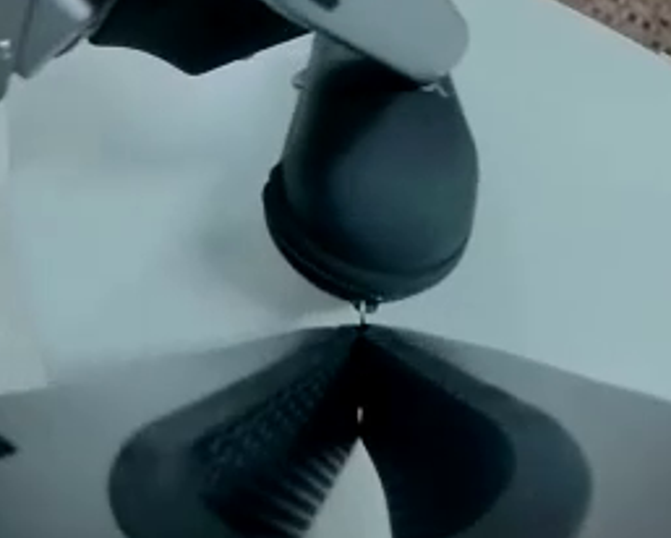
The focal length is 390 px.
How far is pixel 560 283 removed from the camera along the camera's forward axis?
17.0 cm

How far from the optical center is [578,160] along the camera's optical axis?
0.722 ft

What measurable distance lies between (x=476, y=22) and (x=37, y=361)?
419 mm

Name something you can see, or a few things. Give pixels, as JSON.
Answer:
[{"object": "case", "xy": [369, 178]}]

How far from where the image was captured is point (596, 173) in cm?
21.4

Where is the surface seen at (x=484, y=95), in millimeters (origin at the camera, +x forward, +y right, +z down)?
(251, 108, -120)

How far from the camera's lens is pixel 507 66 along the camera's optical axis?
27.9 cm

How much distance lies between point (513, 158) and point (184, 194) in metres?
0.186

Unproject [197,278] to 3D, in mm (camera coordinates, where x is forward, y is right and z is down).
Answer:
(163, -56, 5)

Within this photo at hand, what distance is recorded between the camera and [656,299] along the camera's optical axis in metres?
0.167

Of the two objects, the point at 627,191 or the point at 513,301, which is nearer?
the point at 513,301

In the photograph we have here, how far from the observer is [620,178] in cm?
21.3

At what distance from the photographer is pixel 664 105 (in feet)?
0.884

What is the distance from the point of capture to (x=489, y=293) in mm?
167

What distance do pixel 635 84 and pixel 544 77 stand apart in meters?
0.108

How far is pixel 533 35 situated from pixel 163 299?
15.50 inches
